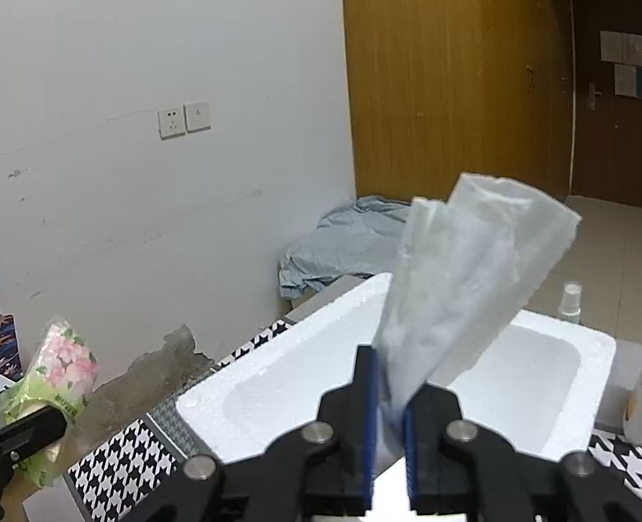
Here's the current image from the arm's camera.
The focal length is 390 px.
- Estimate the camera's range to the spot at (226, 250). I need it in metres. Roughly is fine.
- 1.25 m
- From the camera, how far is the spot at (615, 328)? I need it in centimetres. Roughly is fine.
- 138 cm
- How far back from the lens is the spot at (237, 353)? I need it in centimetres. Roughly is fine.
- 48 cm
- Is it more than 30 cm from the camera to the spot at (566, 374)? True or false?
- false
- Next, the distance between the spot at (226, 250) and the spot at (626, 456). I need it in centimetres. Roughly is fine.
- 119 cm
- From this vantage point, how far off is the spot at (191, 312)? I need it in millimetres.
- 1196 mm
